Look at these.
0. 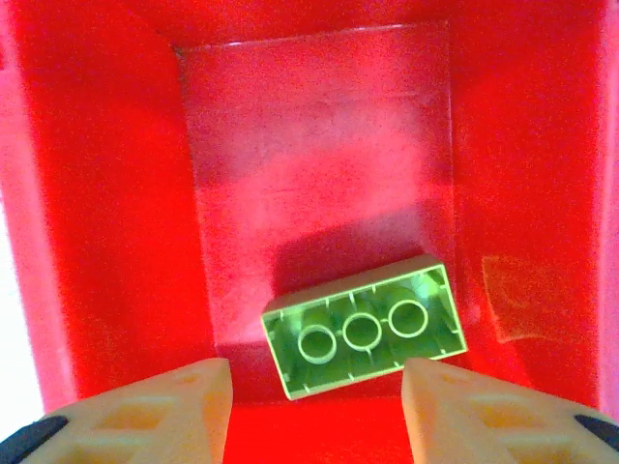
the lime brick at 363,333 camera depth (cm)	13.1
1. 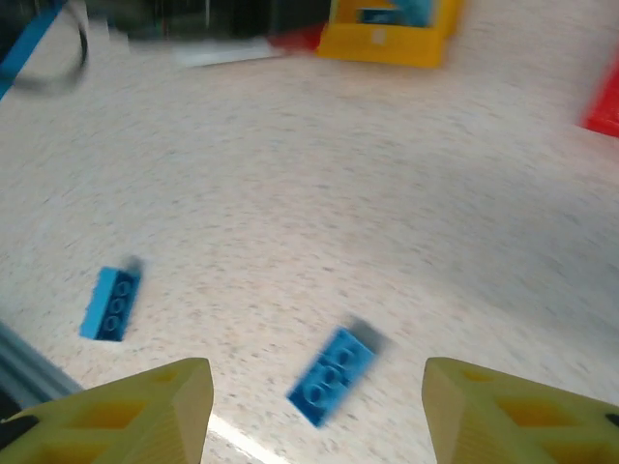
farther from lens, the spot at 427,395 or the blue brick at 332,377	blue brick at 332,377
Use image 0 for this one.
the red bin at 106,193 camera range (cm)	9.2
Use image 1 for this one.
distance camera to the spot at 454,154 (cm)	30.6
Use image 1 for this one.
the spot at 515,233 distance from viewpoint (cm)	27.3
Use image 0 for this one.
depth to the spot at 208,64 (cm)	13.7
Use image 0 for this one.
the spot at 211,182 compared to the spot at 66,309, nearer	spot at 66,309
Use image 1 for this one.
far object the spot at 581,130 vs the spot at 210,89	spot at 210,89
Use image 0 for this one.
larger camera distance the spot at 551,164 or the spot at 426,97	spot at 426,97
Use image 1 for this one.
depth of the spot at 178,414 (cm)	7.1
